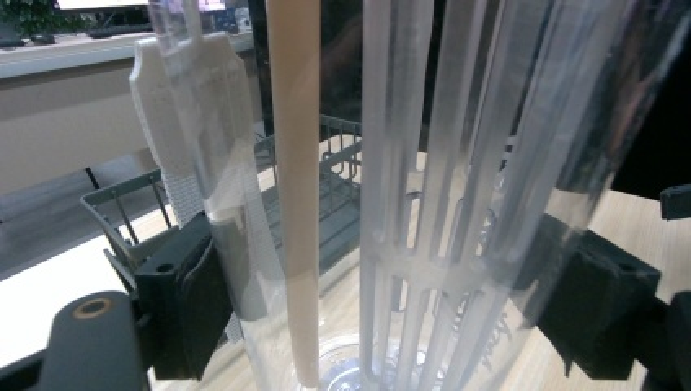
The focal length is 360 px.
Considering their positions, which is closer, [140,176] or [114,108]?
[140,176]

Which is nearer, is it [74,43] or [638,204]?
[638,204]

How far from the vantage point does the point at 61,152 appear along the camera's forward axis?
1.266 meters

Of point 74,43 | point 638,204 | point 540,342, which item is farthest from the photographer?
point 74,43

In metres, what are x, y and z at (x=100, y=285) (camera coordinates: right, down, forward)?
(-0.221, 0.081, 0.316)

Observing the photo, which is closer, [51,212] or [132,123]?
[132,123]

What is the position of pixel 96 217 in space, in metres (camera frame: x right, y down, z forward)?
(-0.159, 0.014, 0.225)

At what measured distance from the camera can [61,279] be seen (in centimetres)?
32.6

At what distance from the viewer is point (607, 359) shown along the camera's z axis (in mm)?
70

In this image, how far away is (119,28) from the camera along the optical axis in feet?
5.026

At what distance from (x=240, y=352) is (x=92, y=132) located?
1.418 metres

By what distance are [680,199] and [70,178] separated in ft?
8.232

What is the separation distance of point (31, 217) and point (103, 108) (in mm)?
802

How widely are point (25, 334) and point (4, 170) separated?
1283mm

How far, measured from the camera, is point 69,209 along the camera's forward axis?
1700 mm

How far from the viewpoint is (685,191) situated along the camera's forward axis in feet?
0.857

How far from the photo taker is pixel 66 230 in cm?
155.2

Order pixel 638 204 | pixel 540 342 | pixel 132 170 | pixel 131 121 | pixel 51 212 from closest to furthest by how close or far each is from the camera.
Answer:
pixel 540 342
pixel 638 204
pixel 131 121
pixel 51 212
pixel 132 170

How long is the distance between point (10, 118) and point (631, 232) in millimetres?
1605

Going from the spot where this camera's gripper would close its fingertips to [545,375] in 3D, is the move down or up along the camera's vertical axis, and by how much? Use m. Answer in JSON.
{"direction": "down", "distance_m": 0.107}

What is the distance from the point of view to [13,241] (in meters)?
1.497

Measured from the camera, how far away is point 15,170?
3.919 ft

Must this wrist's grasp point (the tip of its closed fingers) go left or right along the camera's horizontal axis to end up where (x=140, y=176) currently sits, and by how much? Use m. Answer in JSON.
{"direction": "left", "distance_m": 0.165}

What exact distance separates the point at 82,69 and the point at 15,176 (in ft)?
1.417

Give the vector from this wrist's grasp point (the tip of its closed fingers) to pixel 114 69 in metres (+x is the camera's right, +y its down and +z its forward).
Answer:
(-0.861, -0.475, 1.181)

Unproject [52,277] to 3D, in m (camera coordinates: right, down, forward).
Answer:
(-0.276, 0.077, 0.330)

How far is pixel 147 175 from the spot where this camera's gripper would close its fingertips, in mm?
227
